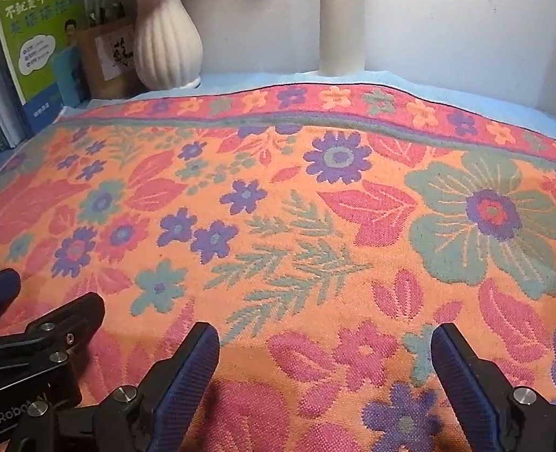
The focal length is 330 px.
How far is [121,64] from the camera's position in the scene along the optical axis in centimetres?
41.1

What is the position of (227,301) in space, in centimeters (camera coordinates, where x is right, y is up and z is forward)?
(-2.5, -3.6, 15.8)

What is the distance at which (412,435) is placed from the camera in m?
0.102

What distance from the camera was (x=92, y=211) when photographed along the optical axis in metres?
0.224

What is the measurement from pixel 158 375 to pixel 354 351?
8.3cm

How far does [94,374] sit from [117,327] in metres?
0.028

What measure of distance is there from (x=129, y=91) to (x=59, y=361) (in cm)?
45.0

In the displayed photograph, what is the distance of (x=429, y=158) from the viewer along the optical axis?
0.729ft

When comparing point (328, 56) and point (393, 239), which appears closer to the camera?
point (393, 239)

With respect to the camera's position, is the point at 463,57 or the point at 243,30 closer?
the point at 463,57

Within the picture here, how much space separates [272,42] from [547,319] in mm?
426

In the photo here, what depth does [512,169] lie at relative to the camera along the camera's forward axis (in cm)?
20.5

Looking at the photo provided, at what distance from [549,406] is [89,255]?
236 mm

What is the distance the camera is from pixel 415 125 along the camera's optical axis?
0.793ft

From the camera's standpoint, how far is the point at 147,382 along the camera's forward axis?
0.081 meters

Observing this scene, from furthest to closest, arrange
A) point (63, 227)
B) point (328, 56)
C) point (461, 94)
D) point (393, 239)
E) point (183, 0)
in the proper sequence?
point (183, 0) → point (461, 94) → point (328, 56) → point (63, 227) → point (393, 239)

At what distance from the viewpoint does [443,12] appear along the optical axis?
0.960 ft

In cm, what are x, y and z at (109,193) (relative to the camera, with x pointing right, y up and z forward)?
(-13.3, 2.6, 23.7)

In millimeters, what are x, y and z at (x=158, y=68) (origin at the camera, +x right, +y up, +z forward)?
(-152, 192, 360)

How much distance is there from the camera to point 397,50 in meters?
0.346

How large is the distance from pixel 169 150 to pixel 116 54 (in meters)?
0.264

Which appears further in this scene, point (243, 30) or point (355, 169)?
point (243, 30)

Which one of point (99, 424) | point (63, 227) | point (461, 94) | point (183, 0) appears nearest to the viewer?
point (99, 424)
